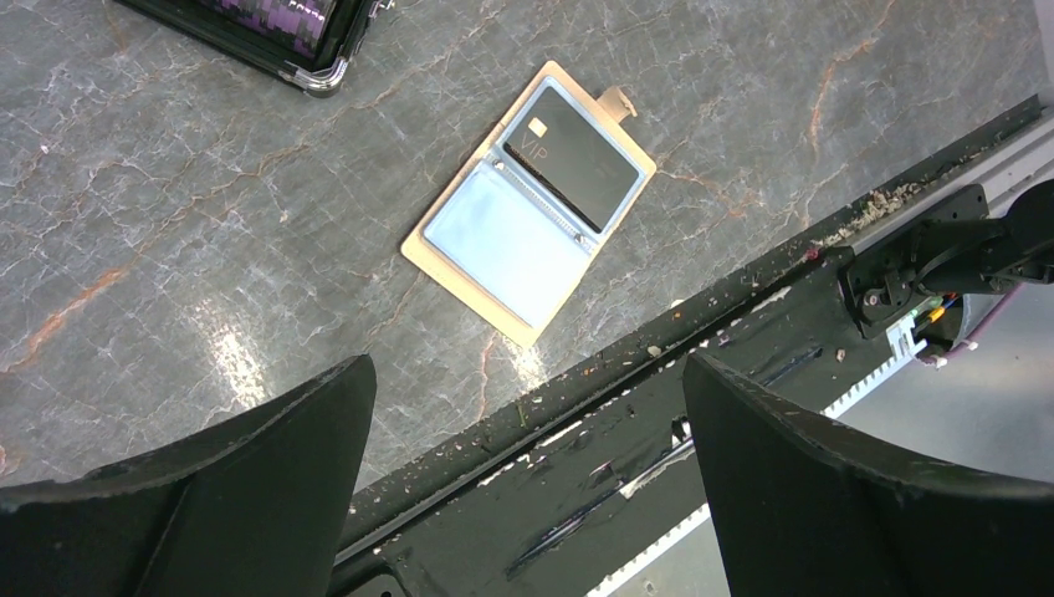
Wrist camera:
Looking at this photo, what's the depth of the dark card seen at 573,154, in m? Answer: Estimated at 0.346 meters.
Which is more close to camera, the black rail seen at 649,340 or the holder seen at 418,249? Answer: The closer one is the holder.
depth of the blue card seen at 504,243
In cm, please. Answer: That's 33.4 centimeters.
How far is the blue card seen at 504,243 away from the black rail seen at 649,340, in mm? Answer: They're about 134 millimeters apart.
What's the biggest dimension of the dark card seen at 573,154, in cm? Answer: My estimate is 8.3 centimeters.
